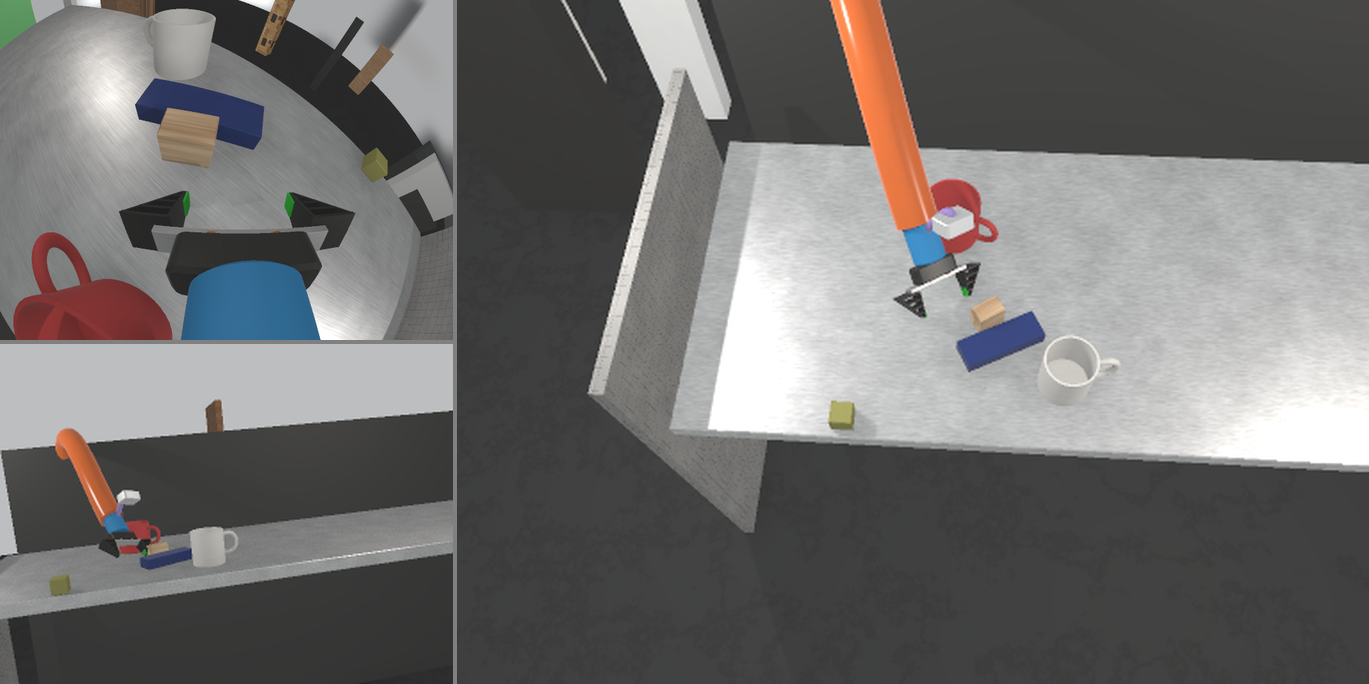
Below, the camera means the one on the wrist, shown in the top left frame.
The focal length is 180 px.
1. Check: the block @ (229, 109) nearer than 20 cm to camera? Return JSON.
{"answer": true}
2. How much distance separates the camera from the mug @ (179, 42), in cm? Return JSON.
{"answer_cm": 15.5}
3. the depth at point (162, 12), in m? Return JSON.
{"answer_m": 0.152}
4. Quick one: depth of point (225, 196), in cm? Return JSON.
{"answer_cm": 15.4}
